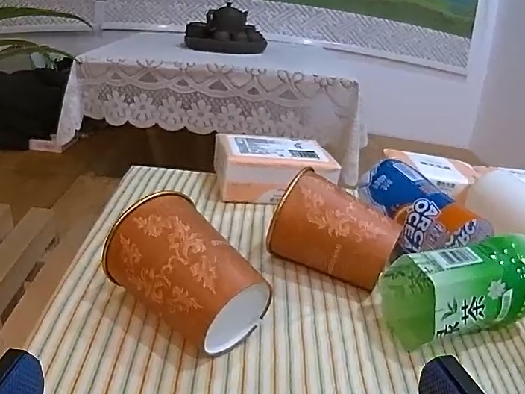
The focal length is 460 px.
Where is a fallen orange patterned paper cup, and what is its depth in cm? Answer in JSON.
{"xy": [186, 281], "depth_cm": 24.3}
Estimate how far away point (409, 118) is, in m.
1.79
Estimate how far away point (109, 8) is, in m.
1.64
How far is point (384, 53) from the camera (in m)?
1.67
